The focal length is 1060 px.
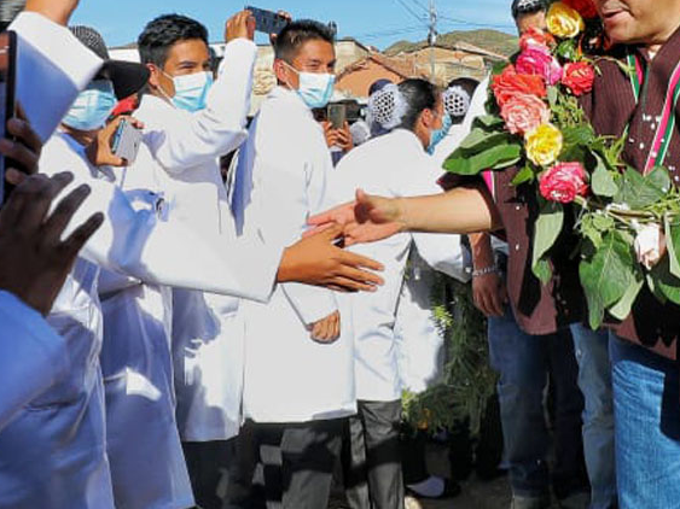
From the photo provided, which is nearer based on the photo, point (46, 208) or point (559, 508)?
point (46, 208)

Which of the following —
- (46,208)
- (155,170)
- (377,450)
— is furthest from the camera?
(377,450)

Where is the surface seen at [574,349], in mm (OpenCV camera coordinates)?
(1247, 503, 5678)

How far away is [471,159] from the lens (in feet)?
11.0

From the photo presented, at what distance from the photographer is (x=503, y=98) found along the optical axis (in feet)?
10.8

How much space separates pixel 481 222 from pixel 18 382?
2110 mm

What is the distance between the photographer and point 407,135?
233 inches

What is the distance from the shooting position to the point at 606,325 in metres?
3.24

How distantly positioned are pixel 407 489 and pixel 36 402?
3934 millimetres

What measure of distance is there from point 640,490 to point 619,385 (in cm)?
33

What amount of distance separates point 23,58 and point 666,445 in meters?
2.28

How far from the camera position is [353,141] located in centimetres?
914

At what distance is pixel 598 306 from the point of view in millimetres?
3042

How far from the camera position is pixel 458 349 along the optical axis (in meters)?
6.30

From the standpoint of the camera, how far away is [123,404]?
3743mm

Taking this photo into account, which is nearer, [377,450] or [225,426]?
[225,426]

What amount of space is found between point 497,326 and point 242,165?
1.73 metres

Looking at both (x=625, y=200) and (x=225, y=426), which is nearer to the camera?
(x=625, y=200)

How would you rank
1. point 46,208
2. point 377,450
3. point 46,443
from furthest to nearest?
point 377,450, point 46,443, point 46,208

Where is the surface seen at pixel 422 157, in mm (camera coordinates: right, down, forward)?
(455, -539, 5865)

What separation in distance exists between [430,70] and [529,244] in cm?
3668

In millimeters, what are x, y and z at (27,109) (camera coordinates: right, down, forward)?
(-563, -262, 1903)

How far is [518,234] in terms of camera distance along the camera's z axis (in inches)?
129
